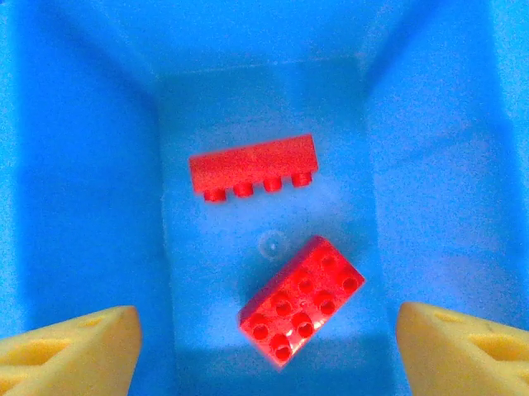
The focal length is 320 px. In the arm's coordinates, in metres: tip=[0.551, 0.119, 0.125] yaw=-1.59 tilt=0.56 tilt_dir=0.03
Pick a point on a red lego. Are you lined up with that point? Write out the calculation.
Red lego: at (300, 299)
Where the gripper would land: (273, 284)
Offset right in the picture ≈ 0.013 m
Offset up in the picture ≈ -0.007 m
Picture right, in the arm's axes = (cos(yaw), sin(yaw)) = (cos(-1.59), sin(-1.59)) = (-0.019, -1.000)
Picture up, in the arm's axes = (-sin(yaw), cos(yaw)) = (1.000, -0.019)
Move = offset right * picture right + offset up * picture up = 0.013 * (-0.019, -1.000) + (-0.007) * (1.000, -0.019) = (-0.007, -0.013) m
Goal = tip + move = (0.551, 0.119) + (-0.007, -0.013) = (0.544, 0.106) m
Length of the move = sqrt((-0.007)^2 + (-0.013)^2) = 0.015 m
Lined up (within 0.02 m)? 0.015 < 0.02, so yes
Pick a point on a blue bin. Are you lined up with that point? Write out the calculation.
Blue bin: at (408, 91)
Where the gripper would land: (273, 284)
Offset right in the picture ≈ 0.061 m
Offset up in the picture ≈ 0.086 m
Picture right, in the arm's axes = (cos(yaw), sin(yaw)) = (cos(-1.59), sin(-1.59)) = (-0.019, -1.000)
Picture up, in the arm's axes = (-sin(yaw), cos(yaw)) = (1.000, -0.019)
Move = offset right * picture right + offset up * picture up = 0.061 * (-0.019, -1.000) + 0.086 * (1.000, -0.019) = (0.085, -0.063) m
Goal = tip + move = (0.551, 0.119) + (0.085, -0.063) = (0.636, 0.056) m
Length of the move = sqrt(0.085^2 + (-0.063)^2) = 0.106 m
Lined up (within 0.02 m)? 0.106 >= 0.02, so no
